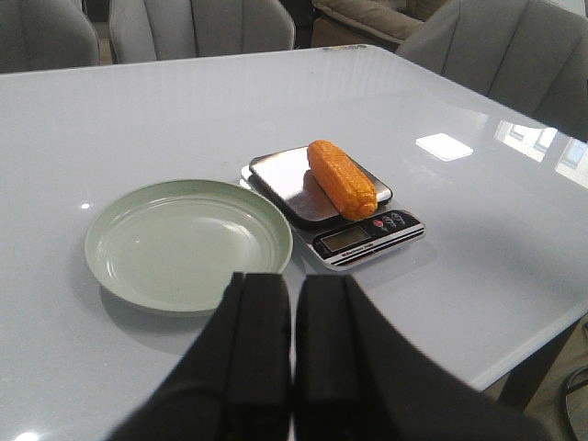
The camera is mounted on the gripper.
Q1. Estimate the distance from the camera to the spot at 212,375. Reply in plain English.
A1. Close to 7 centimetres.

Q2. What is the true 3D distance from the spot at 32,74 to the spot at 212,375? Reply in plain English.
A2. That's roughly 86 centimetres.

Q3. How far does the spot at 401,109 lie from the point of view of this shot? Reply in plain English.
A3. 85 centimetres, roughly.

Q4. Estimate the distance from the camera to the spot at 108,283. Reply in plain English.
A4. Depth: 40 centimetres.

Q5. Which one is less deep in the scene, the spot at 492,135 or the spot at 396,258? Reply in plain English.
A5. I'd say the spot at 396,258.

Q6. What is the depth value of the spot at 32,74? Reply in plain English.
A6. 78 centimetres.

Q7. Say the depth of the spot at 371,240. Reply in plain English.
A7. That's 49 centimetres.

